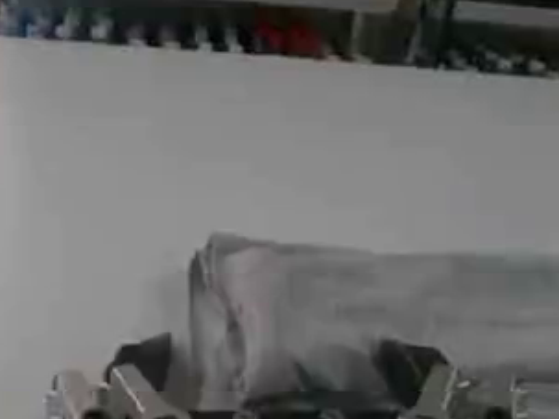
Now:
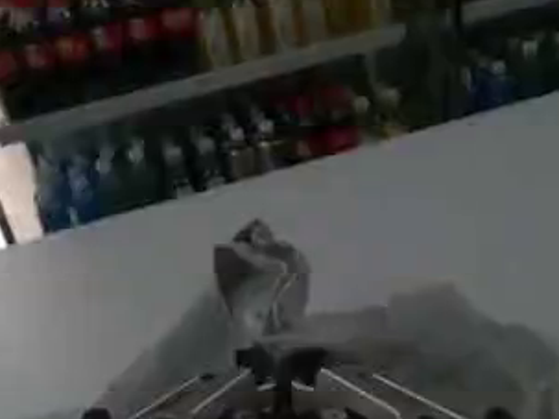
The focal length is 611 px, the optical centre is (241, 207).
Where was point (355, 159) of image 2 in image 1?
[298, 68]
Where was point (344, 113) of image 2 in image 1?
hidden
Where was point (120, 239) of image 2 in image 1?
[45, 60]
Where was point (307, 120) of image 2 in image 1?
hidden
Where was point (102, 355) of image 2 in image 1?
out of view
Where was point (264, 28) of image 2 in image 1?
out of view
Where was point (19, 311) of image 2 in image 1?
out of view
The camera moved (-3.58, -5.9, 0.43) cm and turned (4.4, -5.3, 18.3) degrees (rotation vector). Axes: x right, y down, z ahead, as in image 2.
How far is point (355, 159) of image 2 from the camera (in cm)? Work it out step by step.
Match in image 1: (298, 68)
Lens distortion: small
Without the rotation = (298, 68) rotated by (-4.4, 5.3, -18.3) degrees = (314, 95)
Shift in y = 95 - 159 = -64 px
Pixels from centre = 95 - 207 = -112 px
Depth = (focal length * move down - pixels from centre * move ahead) / shift = (611 * (-5.9) - (-112) * 0.43) / (-64) = (-3604.9 - (-48.16)) / (-64) = -3556.74 / (-64) = 55.6 cm
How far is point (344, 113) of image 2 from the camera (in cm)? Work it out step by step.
Match in image 1: hidden, so can't triangulate
Depth by eye ~ 134.8 cm
